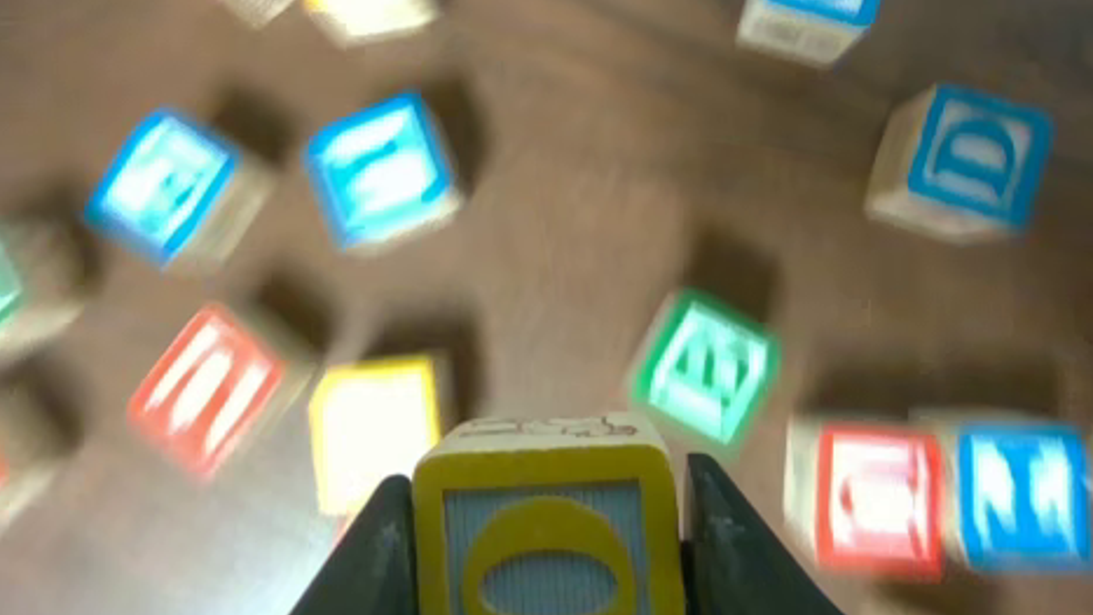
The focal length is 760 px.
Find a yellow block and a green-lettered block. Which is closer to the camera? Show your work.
Yellow block: at (537, 489), depth: about 8.4 cm
Green-lettered block: at (707, 363), depth: about 19.3 cm
Depths: 8.4 < 19.3
Closer: yellow block
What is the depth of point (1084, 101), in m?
0.220
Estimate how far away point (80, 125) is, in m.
0.243
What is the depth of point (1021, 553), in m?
0.184
